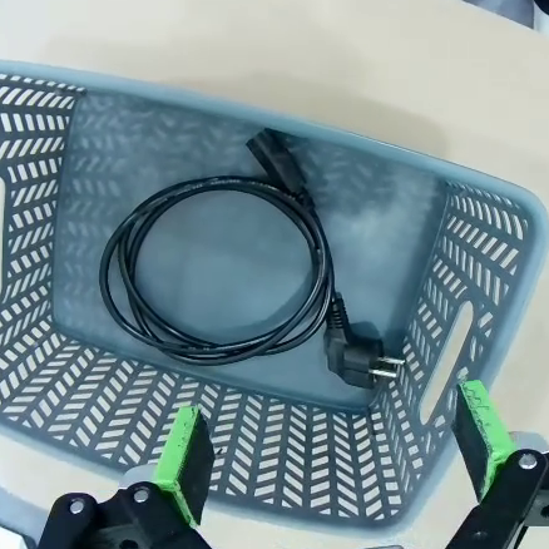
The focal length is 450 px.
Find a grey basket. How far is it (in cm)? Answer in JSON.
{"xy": [59, 149], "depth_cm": 28.1}
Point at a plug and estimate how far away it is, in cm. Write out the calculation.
Position in the image: (357, 360)
Endpoints: (331, 370), (364, 337)
Size in pixels = √((364 - 331)² + (370 - 337)²) = 47 px
Actual size ≈ 3.5 cm
Depth = focal length · actual size / size in pixels = 450 · 3.5 / 47 = 33.5 cm
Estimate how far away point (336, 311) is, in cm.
32.9
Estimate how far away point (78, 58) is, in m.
0.275
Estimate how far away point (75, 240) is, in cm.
31.3
